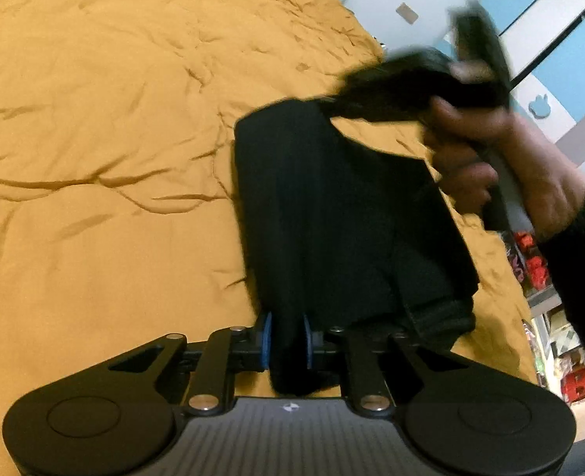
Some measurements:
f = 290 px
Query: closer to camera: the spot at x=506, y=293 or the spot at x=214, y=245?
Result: The spot at x=214, y=245.
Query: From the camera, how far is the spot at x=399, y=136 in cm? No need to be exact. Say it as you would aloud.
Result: Fifty centimetres.
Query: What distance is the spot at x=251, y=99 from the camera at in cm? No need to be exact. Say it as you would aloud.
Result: Thirty centimetres.
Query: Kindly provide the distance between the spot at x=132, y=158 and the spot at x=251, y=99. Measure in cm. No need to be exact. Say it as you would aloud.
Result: Seventeen centimetres.
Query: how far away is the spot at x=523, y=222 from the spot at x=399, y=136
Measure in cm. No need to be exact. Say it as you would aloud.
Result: Thirty-six centimetres.
